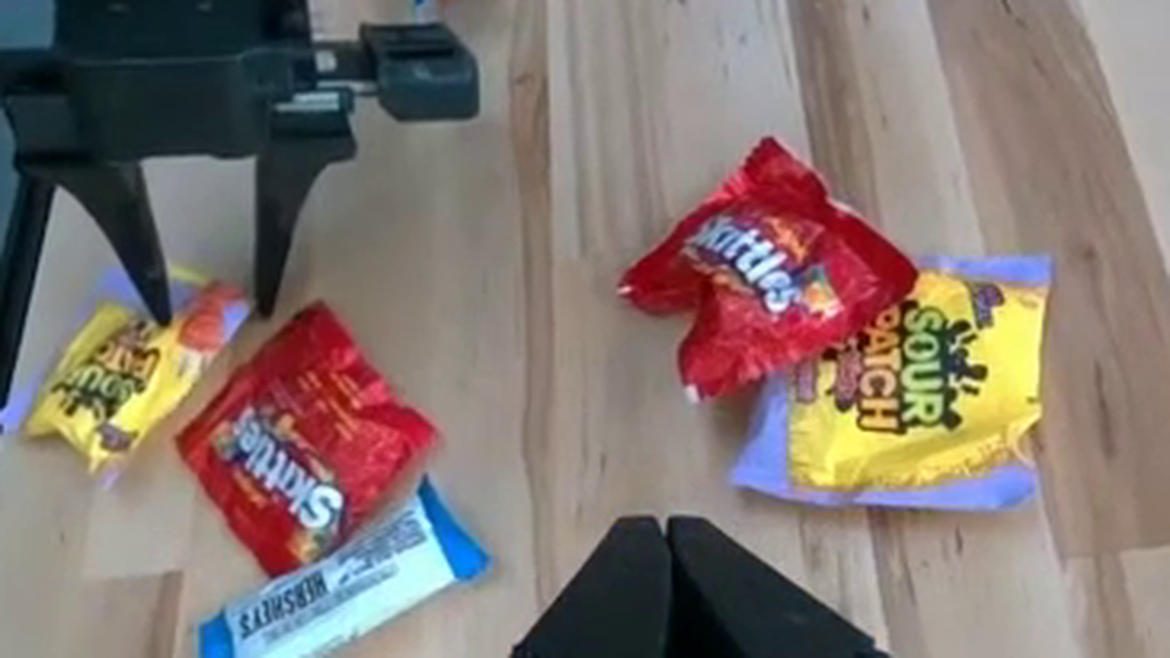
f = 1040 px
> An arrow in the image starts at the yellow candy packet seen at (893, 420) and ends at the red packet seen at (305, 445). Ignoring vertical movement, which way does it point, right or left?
left
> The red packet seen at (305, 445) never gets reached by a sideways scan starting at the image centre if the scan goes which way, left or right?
right
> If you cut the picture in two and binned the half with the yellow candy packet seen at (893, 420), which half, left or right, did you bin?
right
